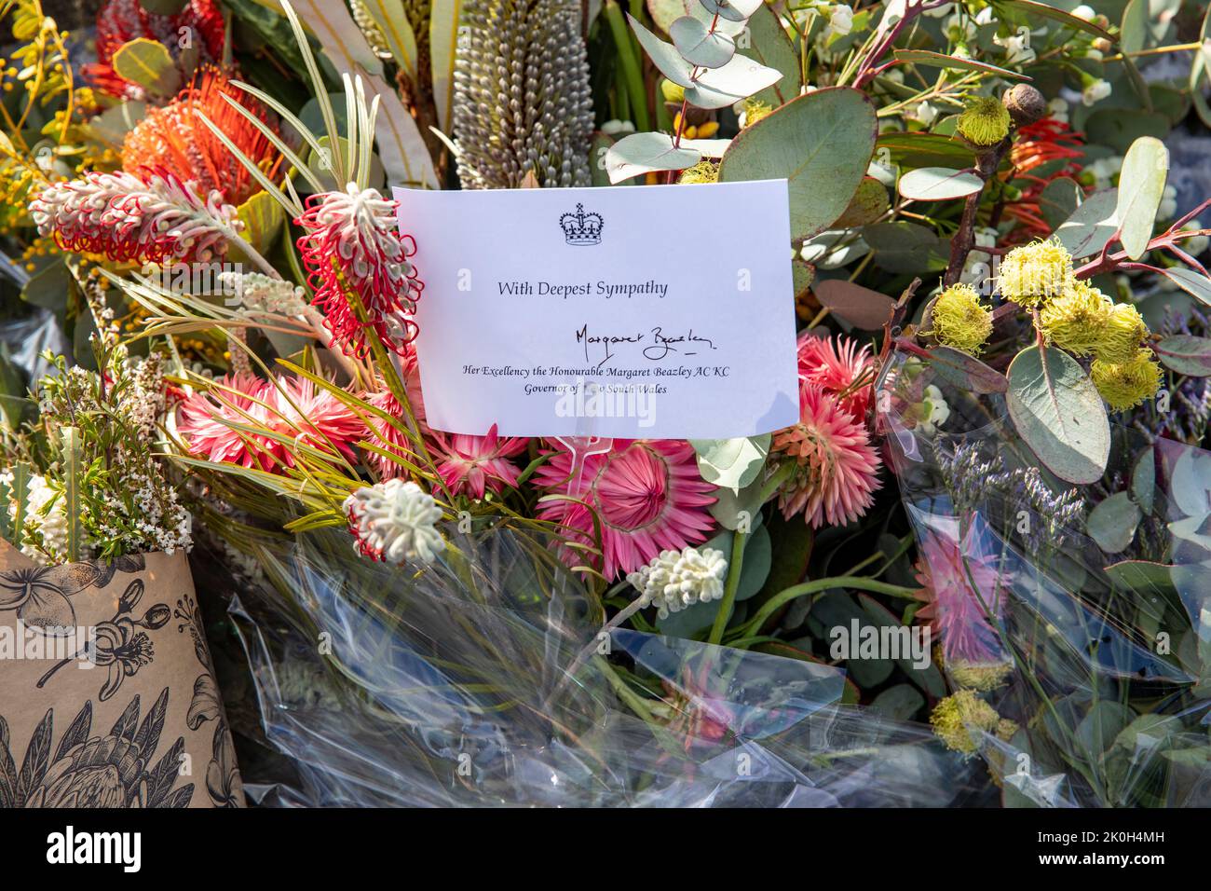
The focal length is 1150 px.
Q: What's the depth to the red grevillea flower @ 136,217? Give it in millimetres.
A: about 416 mm
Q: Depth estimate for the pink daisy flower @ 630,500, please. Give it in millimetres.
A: about 440 mm
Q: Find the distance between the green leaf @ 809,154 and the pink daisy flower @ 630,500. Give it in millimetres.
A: about 146 mm
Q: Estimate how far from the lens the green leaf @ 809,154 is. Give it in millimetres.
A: about 425 mm
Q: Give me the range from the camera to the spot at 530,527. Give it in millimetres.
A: about 439 mm
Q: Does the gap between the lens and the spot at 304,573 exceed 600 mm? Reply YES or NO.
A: NO
